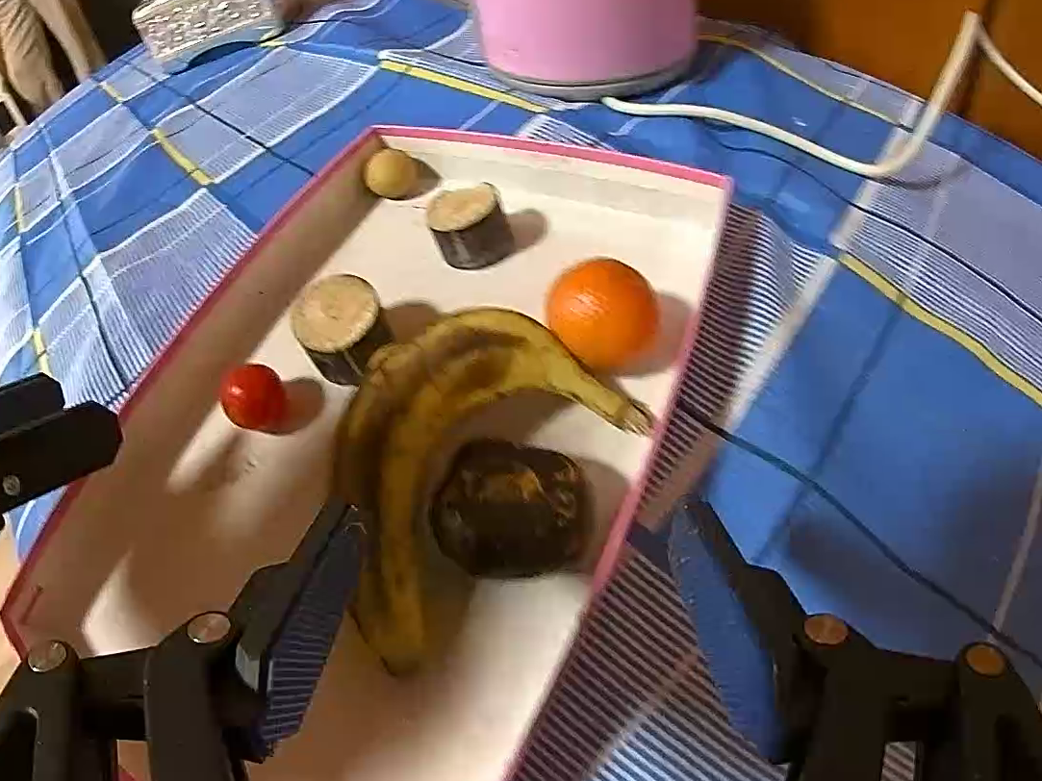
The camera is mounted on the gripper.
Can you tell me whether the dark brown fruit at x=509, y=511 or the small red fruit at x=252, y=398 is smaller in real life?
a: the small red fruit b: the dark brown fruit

a

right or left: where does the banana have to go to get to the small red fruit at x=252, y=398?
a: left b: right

a

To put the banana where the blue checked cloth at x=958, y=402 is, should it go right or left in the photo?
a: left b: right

b

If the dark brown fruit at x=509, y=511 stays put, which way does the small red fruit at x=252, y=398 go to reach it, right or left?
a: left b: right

b

